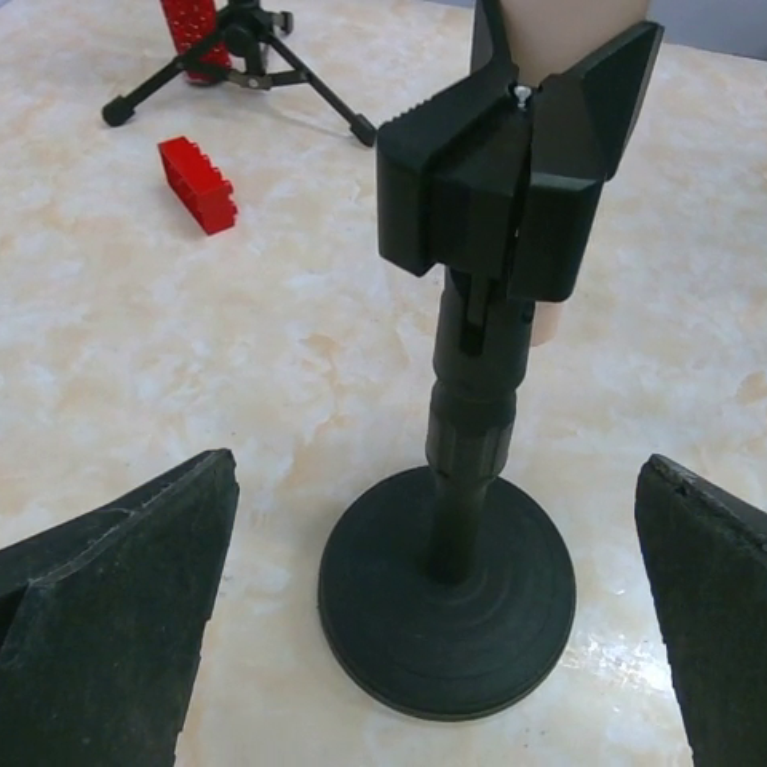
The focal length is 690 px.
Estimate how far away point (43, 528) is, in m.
0.312
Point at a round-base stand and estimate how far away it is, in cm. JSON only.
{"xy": [448, 647], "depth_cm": 27.5}
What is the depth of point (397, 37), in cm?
60.3
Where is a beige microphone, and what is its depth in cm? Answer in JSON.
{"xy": [560, 31], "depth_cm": 13.9}
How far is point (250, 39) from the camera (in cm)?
48.2
